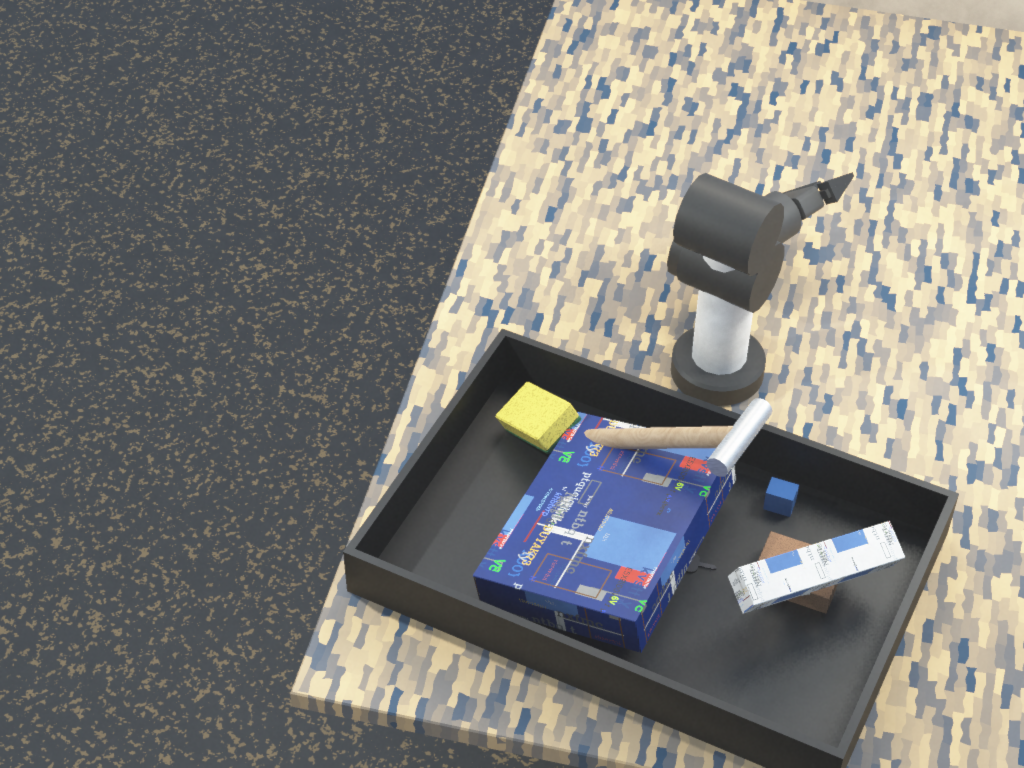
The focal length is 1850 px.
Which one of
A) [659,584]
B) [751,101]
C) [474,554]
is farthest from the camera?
[751,101]

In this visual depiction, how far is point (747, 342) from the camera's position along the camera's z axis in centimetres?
233.3

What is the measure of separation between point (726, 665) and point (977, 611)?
0.307 m

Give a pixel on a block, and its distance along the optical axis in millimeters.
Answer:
(780,496), 2214 millimeters

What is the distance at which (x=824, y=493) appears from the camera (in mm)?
2257

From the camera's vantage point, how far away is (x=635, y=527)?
2.118 metres

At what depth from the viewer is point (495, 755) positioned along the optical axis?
299.8 centimetres

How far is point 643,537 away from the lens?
210.5cm

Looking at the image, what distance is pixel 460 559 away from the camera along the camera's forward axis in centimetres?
218.6

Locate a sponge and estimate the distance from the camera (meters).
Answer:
[538,417], 2.257 meters

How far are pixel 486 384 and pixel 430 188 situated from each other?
1.666 meters

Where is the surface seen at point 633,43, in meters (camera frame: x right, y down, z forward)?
(0.189, -0.529, 2.875)

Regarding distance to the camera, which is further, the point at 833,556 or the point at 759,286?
the point at 759,286

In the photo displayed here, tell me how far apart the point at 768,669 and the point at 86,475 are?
170.1cm

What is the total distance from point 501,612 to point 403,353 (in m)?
1.607

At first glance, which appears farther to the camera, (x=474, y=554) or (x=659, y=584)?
(x=474, y=554)

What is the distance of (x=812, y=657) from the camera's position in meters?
2.094

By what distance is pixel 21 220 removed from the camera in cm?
386.8

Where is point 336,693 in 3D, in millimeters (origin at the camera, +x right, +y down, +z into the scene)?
(-196, 345, 2062)
